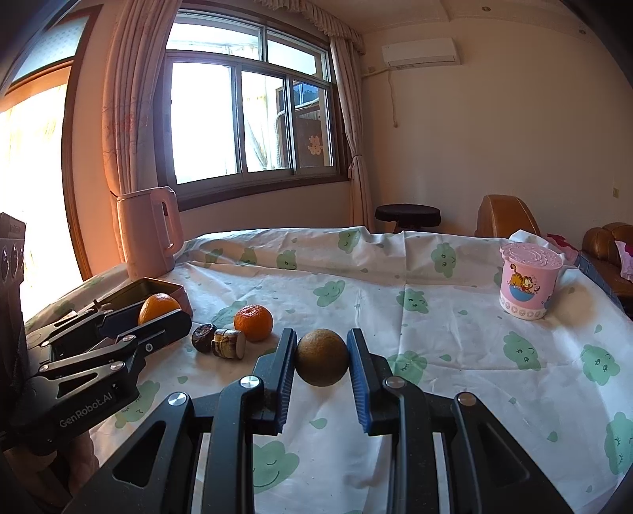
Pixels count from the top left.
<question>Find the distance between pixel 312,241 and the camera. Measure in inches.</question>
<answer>It's about 18.3 in away.</answer>
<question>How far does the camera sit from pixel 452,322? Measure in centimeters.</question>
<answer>It's 26.7 cm away.</answer>
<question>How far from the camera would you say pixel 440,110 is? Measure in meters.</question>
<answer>Close to 1.762 m.</answer>
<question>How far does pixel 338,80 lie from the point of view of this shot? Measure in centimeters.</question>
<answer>Close to 180.9 cm.</answer>
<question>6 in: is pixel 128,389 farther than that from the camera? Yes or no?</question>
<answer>no</answer>
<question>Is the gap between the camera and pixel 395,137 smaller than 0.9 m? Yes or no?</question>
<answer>no</answer>
